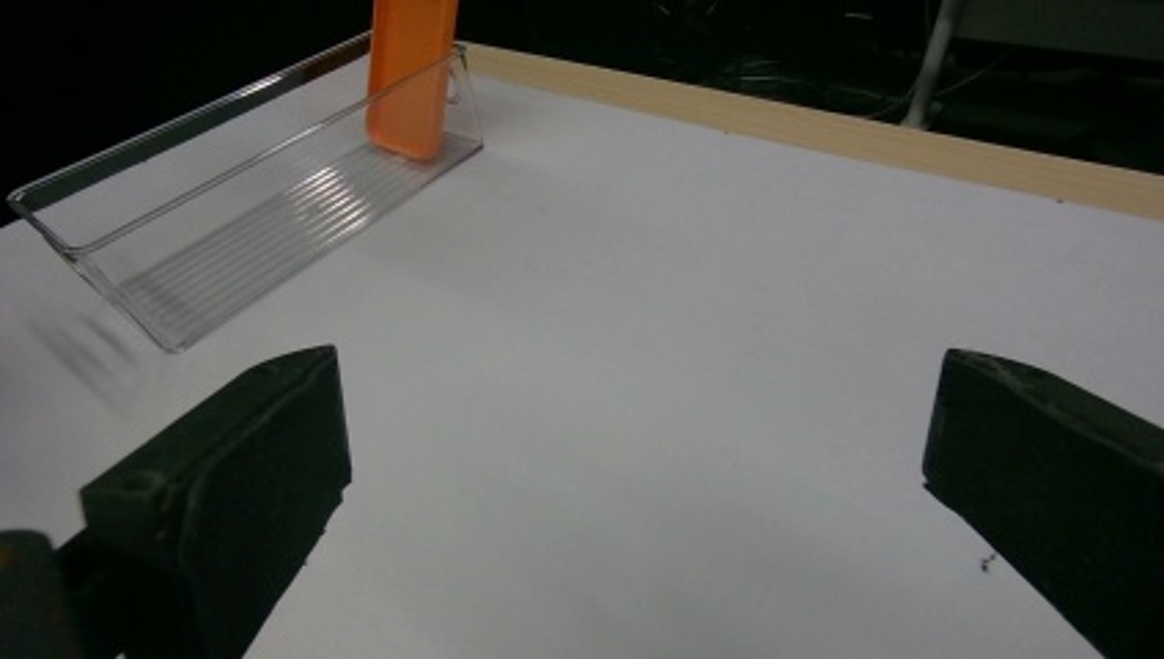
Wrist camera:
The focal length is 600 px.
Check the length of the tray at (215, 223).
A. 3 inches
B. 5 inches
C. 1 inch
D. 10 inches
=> D
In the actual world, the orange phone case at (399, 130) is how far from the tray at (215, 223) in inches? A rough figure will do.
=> 6 inches
